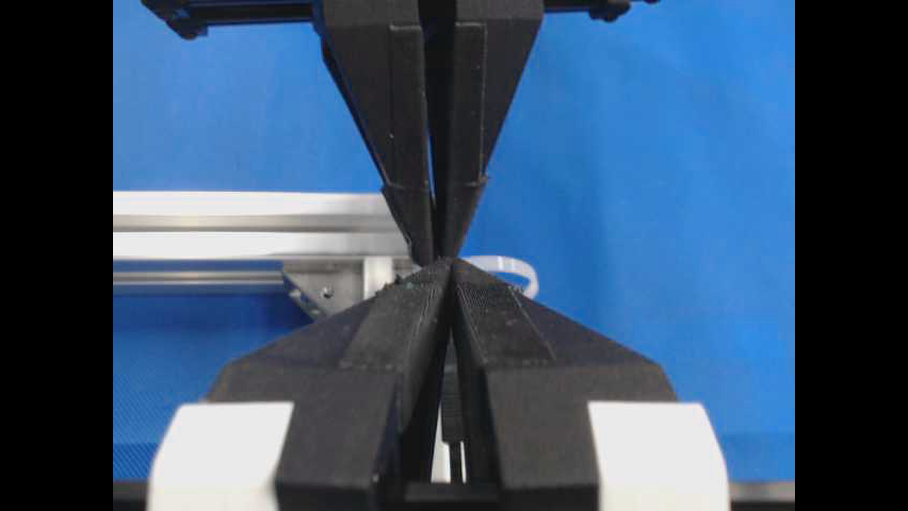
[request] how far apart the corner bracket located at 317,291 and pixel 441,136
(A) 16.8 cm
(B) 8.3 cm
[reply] (B)
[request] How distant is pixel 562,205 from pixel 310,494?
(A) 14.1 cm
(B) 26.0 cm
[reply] (B)
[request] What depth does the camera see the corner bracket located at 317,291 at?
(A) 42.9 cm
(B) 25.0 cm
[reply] (B)
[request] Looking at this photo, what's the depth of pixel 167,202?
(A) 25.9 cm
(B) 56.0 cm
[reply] (A)
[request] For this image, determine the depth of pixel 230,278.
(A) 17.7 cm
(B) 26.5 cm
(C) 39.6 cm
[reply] (B)
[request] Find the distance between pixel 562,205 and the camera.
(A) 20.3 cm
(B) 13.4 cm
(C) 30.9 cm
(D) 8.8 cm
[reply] (C)
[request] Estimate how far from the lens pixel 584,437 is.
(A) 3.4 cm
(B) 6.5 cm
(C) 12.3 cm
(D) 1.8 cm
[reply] (B)
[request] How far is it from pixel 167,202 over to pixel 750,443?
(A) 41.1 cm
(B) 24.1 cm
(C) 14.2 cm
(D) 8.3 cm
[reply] (B)
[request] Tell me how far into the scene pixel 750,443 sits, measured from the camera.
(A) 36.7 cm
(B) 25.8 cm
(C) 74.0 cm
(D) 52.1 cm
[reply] (B)
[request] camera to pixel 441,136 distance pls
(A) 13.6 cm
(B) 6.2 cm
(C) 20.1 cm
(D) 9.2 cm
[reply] (C)
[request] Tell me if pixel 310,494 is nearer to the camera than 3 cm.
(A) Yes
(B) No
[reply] (B)
